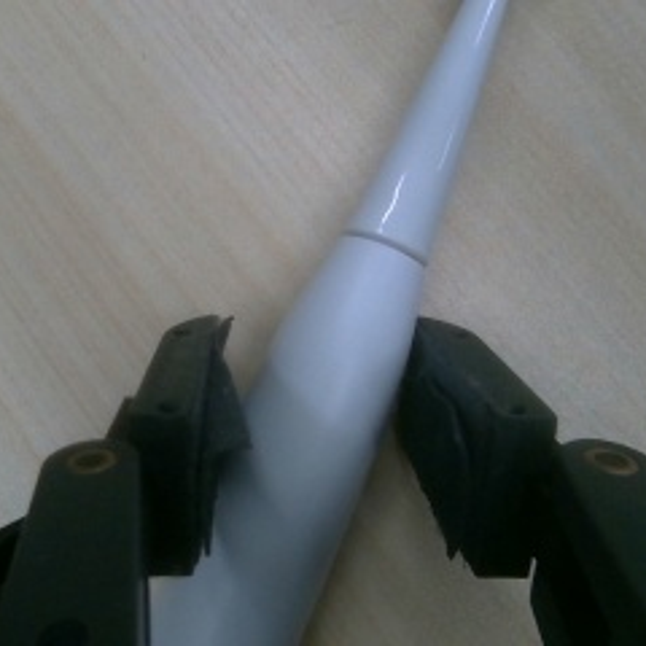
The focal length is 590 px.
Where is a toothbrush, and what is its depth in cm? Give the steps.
Position in the image: (318, 402)
Edges: (294, 305), (405, 360)
Span in the image = √((405 − 294)² + (360 − 305)²) = 124 px
Physical span ≈ 1.9 cm
Distance from the camera = focal length × physical span ÷ span in the image = 590 × 1.9 ÷ 124 = 9.0 cm
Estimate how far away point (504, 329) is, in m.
0.114
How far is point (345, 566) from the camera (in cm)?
11.3
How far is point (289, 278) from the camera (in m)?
0.117
